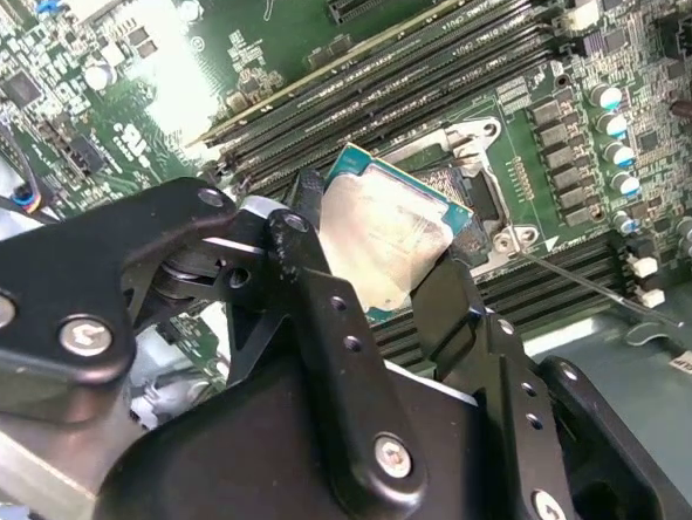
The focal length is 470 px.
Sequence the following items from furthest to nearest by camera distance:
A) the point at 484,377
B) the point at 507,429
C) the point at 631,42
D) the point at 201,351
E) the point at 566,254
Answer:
the point at 201,351 → the point at 566,254 → the point at 631,42 → the point at 484,377 → the point at 507,429

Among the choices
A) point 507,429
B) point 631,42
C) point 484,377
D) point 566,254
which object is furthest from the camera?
point 566,254

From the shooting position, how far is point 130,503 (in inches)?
1.96

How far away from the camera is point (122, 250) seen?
7.7cm

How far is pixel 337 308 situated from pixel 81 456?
0.05 meters

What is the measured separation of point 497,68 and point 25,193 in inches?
8.20

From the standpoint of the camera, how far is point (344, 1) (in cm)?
16.1

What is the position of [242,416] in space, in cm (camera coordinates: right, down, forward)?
(-1.4, 2.2, 6.4)

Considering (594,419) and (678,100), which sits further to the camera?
(678,100)

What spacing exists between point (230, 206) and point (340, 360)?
0.162 feet

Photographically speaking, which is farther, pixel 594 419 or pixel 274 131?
pixel 274 131

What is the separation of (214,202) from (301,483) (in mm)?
64

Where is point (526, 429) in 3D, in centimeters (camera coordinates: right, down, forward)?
(3.2, 3.0, 8.1)

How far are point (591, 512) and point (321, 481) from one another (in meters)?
0.06

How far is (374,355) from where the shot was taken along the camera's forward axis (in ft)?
0.26

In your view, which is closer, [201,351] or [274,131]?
[274,131]

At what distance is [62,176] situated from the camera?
0.669 ft

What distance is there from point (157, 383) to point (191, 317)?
0.07m

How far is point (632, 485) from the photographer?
8.7 cm

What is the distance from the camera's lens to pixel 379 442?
63 mm

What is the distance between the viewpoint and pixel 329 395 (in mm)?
67

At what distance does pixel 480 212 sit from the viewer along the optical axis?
209 mm

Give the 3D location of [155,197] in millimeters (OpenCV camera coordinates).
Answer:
(-39, -13, 93)
